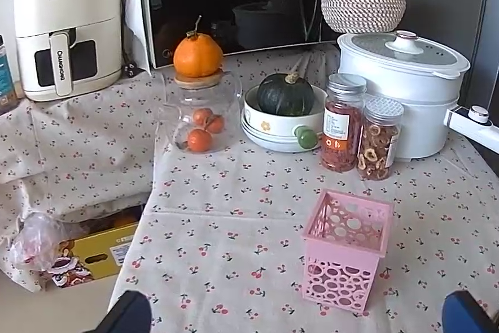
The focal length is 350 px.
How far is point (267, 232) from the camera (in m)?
0.446
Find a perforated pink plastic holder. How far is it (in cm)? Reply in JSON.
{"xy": [348, 249], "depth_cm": 29.8}
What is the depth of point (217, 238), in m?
0.431
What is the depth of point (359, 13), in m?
0.546
